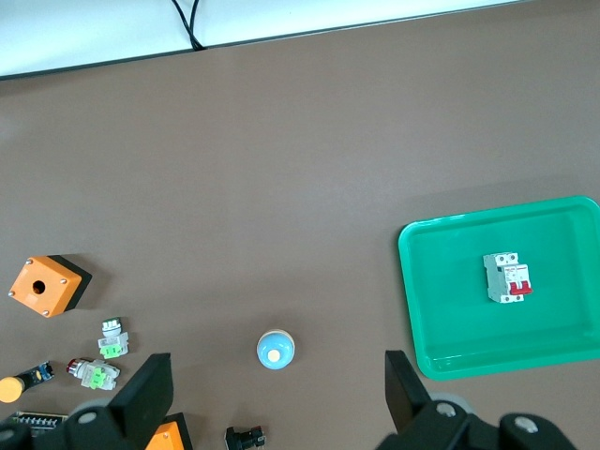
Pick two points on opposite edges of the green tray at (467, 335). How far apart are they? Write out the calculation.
True size ≈ 26.7 cm
Edge pixels: (496, 209), (519, 369)
Size in the image = √((519 - 496)² + (369 - 209)²) = 162 px
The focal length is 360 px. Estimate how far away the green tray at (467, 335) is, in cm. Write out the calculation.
Depth = focal length × true size / size in the image = 360 × 26.7 / 162 = 59.3 cm
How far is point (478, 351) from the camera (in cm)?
61.4
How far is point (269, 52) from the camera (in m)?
0.64
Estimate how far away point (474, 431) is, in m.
0.10
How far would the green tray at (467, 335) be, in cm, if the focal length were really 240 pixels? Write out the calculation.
Depth = focal length × true size / size in the image = 240 × 26.7 / 162 = 39.6 cm
